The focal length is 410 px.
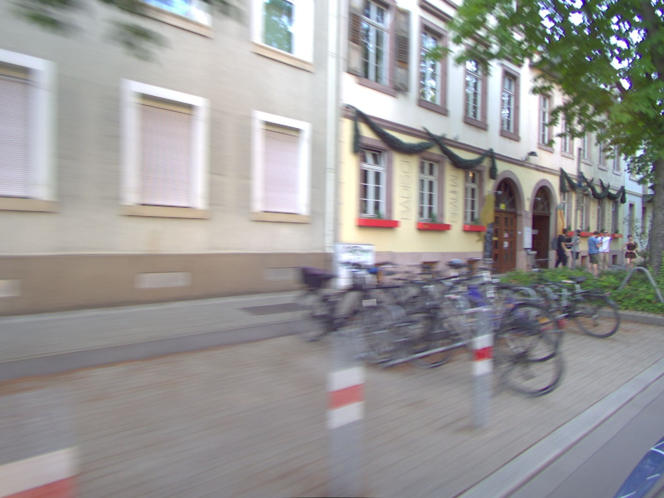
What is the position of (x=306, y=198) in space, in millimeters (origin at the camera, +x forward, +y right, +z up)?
(9684, -614, 1139)

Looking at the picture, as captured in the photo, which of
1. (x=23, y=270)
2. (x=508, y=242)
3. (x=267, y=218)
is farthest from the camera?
(x=508, y=242)

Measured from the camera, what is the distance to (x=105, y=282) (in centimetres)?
701

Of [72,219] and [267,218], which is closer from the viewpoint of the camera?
[72,219]

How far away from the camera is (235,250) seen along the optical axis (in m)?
8.55

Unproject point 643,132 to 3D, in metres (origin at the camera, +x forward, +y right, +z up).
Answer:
(9.21, 7.01, 2.53)

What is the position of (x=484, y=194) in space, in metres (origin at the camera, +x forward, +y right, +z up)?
(14.66, 5.43, 1.88)

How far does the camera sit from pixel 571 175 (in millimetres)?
19058

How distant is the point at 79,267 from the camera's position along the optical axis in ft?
22.1

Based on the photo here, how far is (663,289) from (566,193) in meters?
13.1

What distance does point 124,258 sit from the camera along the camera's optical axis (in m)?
7.17

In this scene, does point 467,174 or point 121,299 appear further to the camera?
point 467,174

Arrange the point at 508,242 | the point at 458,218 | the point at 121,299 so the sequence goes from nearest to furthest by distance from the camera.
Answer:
the point at 121,299 < the point at 458,218 < the point at 508,242

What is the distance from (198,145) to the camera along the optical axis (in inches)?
315

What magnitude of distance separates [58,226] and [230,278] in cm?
309

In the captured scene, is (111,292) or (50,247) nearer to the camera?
(50,247)

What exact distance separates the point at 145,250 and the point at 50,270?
144cm

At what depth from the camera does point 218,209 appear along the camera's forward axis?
8274mm

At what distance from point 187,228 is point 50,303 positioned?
8.15 feet

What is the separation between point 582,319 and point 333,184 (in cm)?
592

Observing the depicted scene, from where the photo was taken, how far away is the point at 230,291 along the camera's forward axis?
27.7 ft

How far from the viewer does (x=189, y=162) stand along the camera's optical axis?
26.4 ft

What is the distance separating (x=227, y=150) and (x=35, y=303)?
4163 millimetres
